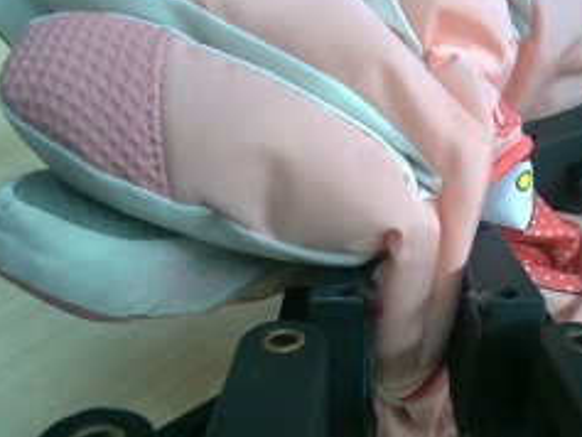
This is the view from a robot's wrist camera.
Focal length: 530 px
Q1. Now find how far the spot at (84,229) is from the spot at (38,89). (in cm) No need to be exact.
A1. about 2cm

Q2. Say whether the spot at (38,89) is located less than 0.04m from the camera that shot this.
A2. no

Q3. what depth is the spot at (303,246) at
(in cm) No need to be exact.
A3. about 8cm

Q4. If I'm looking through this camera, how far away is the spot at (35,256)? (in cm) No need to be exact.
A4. about 8cm

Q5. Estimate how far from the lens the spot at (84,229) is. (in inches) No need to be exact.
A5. about 3in

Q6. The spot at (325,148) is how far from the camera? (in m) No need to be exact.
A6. about 0.07m

